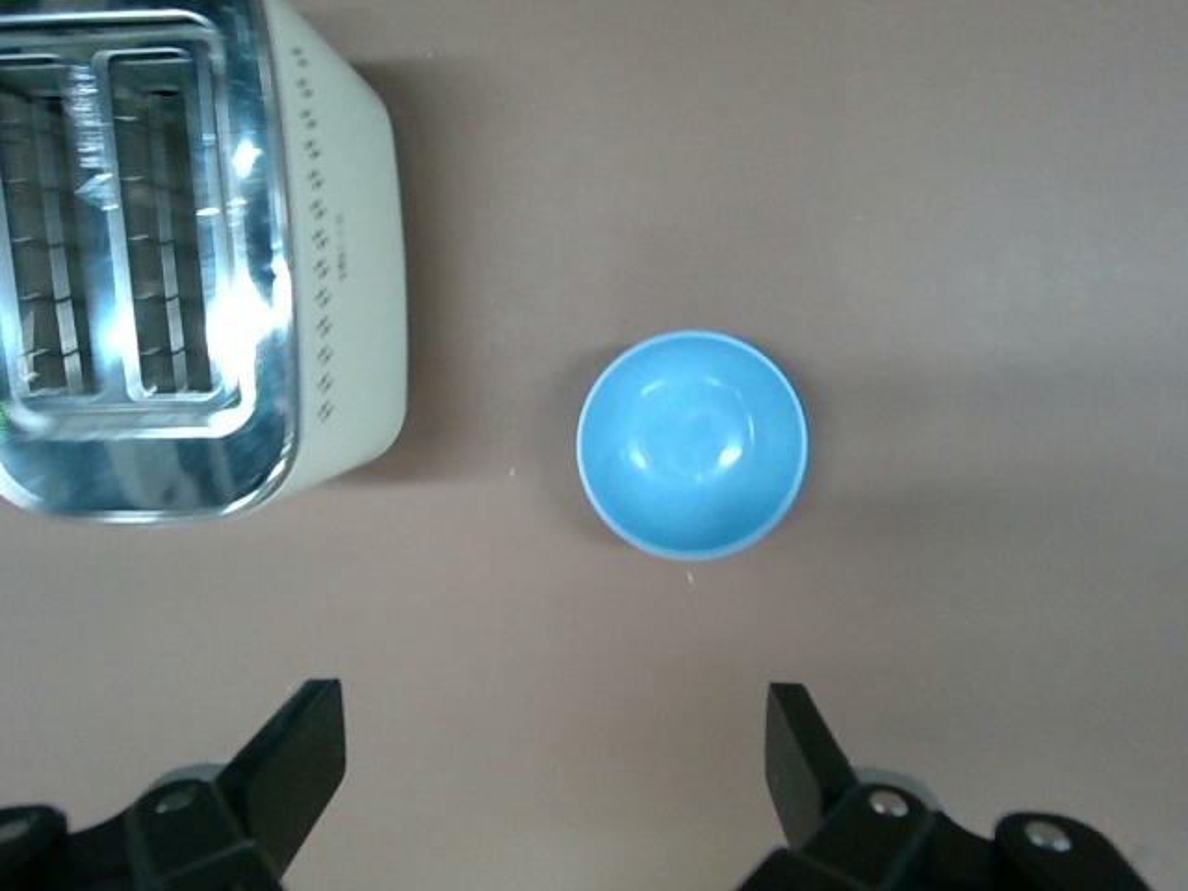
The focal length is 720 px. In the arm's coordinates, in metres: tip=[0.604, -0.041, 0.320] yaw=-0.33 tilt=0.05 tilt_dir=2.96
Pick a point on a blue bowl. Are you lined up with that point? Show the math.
Blue bowl: pixel (691, 427)
Going straight down, the gripper lands at: (607, 512)
Offset right in the picture ≈ 0.053 m
Offset up in the picture ≈ 0.049 m
Picture right, in the arm's axes = (cos(yaw), sin(yaw)) = (cos(-0.33), sin(-0.33)) = (0.946, -0.324)
Picture up, in the arm's axes = (-sin(yaw), cos(yaw)) = (0.324, 0.946)
Move = offset right * picture right + offset up * picture up = 0.053 * (0.946, -0.324) + 0.049 * (0.324, 0.946) = (0.066, 0.029) m
Goal = tip + move = (0.604, -0.041) + (0.066, 0.029) = (0.670, -0.012) m
Distance to move = sqrt(0.066^2 + 0.029^2) = 0.072 m
Lined up (within 0.02 m)? 0.072 >= 0.02, so no
